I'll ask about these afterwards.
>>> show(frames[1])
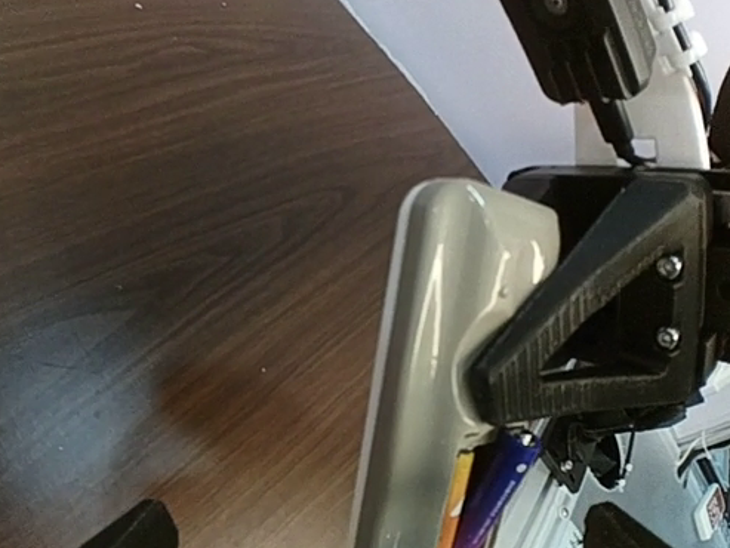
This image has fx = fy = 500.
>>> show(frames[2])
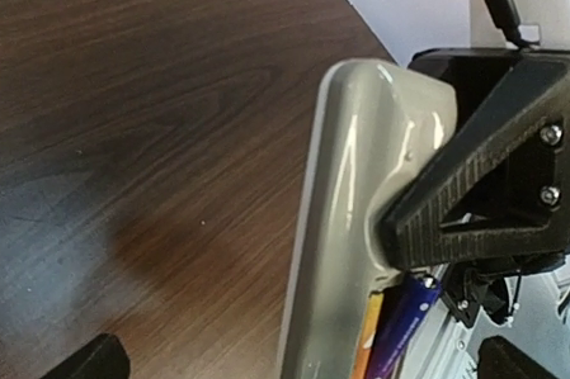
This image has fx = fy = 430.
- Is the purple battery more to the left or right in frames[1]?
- Right
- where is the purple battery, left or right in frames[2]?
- Right
